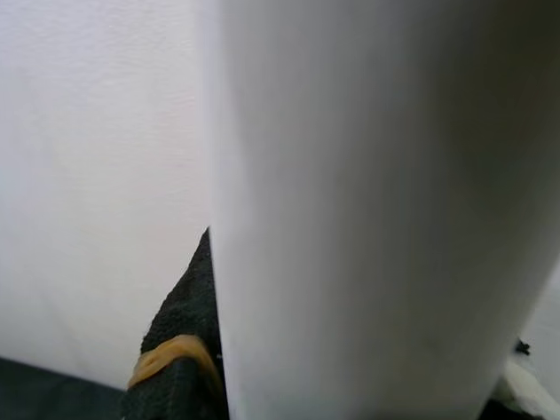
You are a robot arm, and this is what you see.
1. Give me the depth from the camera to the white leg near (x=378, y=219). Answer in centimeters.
around 9.4 centimeters
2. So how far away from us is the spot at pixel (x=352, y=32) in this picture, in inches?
around 3.6 inches
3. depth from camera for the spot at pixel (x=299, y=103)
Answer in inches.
around 3.8 inches
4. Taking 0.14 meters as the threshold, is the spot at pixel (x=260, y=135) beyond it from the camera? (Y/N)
N
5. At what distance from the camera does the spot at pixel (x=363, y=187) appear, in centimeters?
around 9.3 centimeters
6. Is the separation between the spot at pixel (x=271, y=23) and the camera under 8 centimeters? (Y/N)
N
